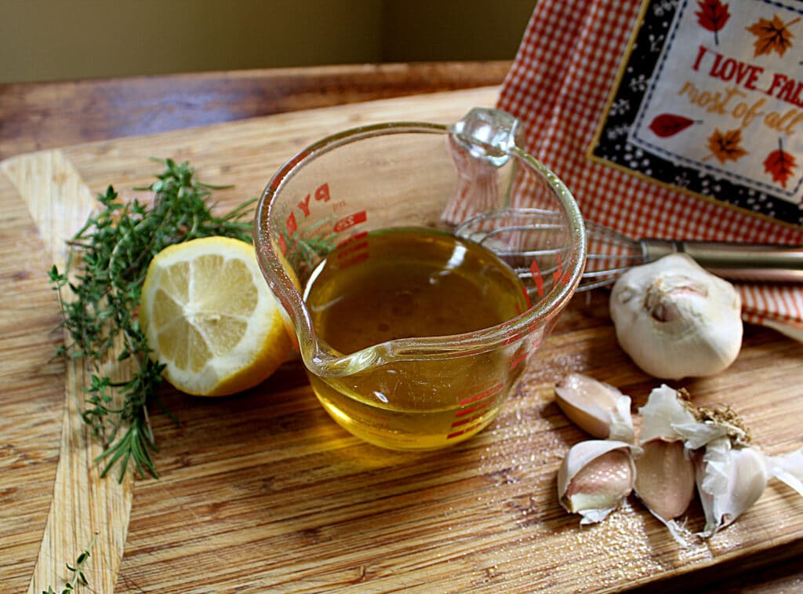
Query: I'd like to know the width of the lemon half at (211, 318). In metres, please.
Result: 0.052 metres
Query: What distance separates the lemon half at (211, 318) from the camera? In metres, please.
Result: 0.402 metres
